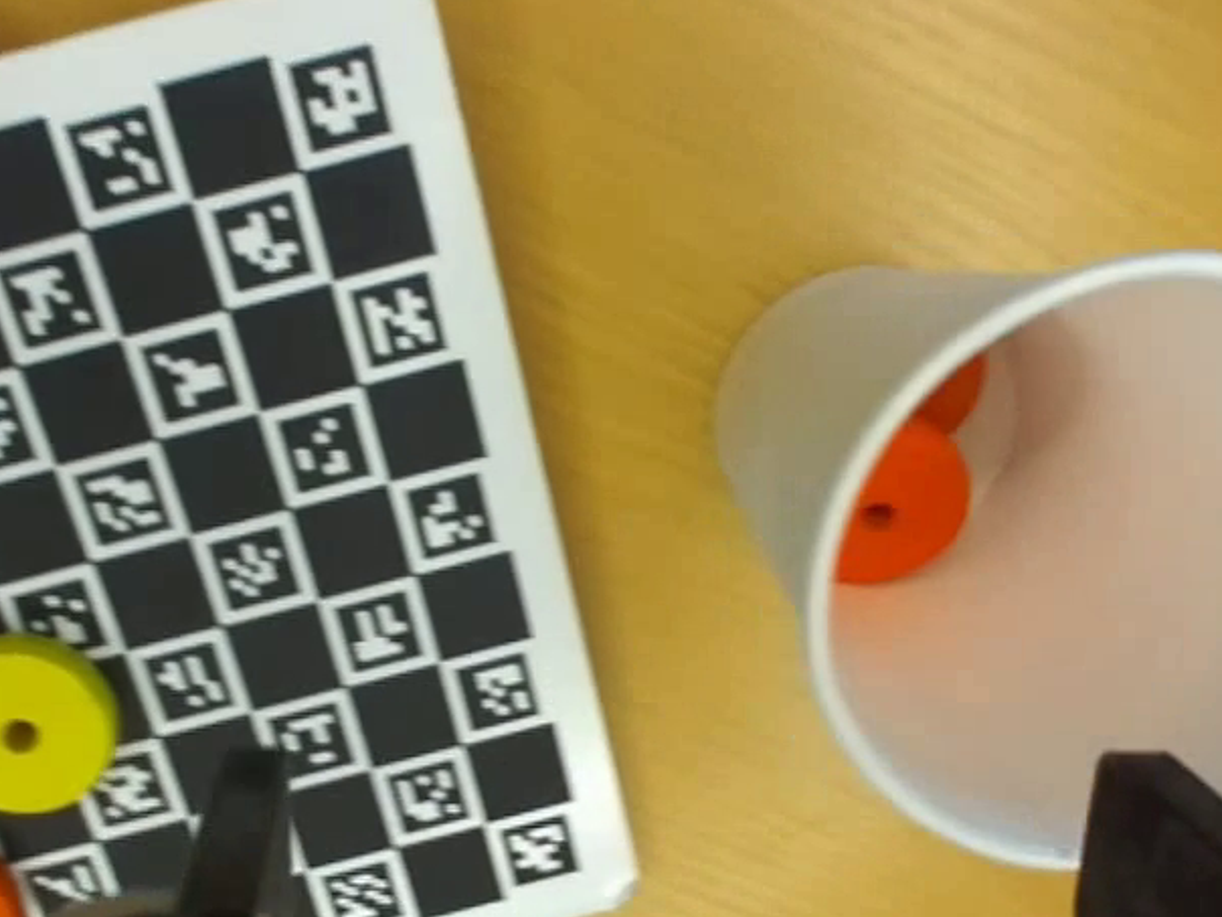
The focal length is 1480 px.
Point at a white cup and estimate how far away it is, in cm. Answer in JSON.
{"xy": [1184, 596], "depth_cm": 24.2}
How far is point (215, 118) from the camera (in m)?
0.258
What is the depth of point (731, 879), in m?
0.337
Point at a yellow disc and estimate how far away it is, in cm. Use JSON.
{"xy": [25, 707], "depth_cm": 28.8}
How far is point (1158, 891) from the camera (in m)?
0.144
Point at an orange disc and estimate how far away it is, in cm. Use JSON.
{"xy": [915, 501], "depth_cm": 28.9}
